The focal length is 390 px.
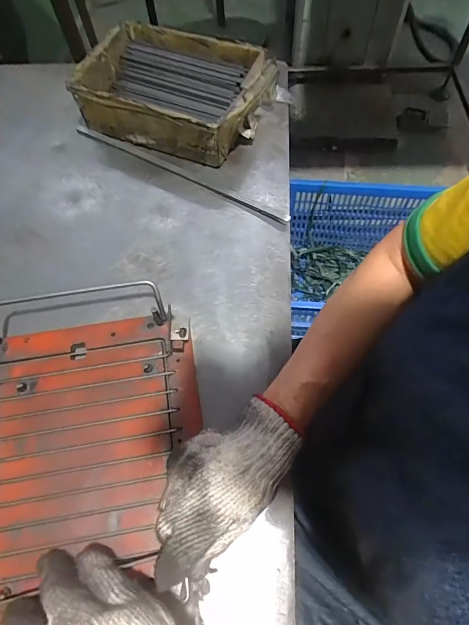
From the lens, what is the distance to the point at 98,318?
46.8 centimetres

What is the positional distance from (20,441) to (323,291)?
1000mm

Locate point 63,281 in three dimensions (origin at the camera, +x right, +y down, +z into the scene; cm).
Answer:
(-21.6, -4.0, 49.1)

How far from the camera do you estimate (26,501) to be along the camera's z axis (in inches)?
14.26

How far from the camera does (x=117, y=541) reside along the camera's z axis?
346 millimetres

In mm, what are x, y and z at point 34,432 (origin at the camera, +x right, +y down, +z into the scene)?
(-201, 120, 390)

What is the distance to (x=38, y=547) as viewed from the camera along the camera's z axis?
1.135 ft

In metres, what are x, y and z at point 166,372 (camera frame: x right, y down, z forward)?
(-0.073, 0.064, 0.417)

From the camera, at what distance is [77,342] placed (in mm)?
432

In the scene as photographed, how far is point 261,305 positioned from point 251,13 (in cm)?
240.1

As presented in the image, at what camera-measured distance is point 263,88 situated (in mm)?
552

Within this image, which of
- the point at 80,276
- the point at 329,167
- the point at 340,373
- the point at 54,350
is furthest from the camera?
the point at 329,167

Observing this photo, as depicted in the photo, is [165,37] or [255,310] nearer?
[255,310]

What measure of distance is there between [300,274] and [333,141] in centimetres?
63.3

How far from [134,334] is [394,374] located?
27.5 cm

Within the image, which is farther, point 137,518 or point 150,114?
point 150,114

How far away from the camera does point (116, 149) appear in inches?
23.13

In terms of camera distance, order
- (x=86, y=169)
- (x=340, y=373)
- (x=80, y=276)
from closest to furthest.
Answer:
(x=340, y=373) < (x=80, y=276) < (x=86, y=169)

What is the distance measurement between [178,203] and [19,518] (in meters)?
0.40

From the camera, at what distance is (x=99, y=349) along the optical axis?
0.43 metres

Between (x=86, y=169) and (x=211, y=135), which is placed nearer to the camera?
(x=211, y=135)

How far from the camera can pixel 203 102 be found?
59.8cm

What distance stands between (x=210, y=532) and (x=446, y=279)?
24.2cm
